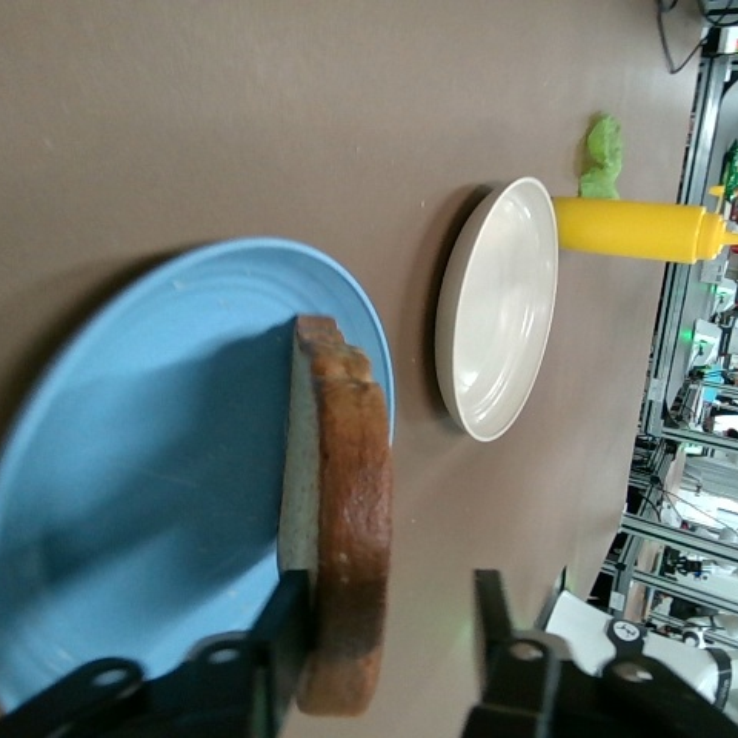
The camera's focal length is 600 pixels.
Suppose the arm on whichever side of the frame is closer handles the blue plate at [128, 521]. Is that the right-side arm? No
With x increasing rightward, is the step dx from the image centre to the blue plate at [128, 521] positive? No
